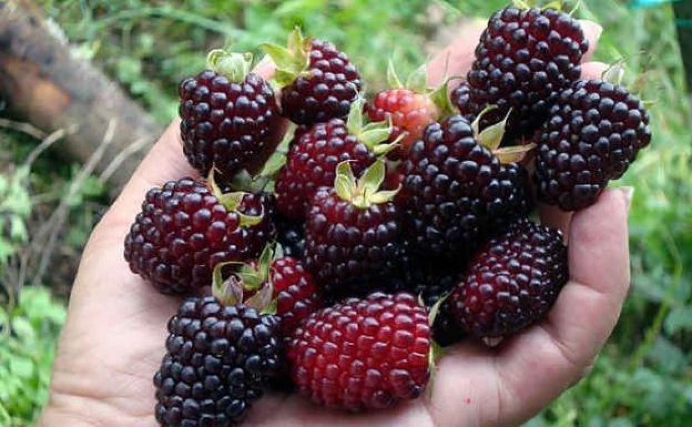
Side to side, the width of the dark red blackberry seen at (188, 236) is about 20 mm.
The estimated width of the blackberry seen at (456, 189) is 23 mm.
